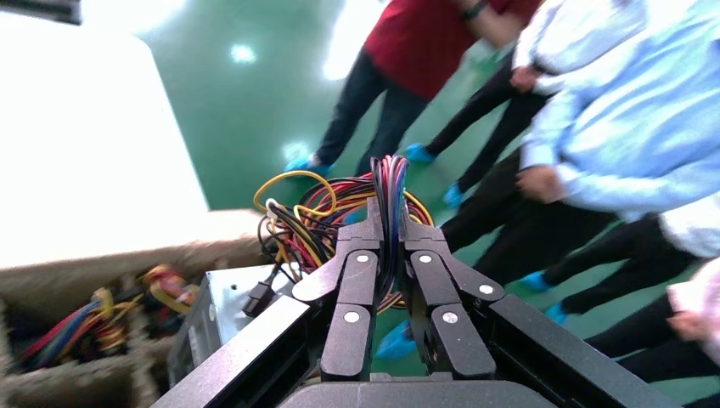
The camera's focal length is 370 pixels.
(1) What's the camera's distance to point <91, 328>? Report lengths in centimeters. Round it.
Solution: Around 32 cm.
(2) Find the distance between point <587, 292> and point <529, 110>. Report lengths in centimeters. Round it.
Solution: Around 109 cm.
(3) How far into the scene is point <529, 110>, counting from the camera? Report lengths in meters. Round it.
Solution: Around 1.91 m.
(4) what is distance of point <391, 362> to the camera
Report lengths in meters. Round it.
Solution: Around 1.58 m.
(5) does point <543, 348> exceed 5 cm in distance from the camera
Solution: Yes.
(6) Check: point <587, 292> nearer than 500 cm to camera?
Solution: Yes.
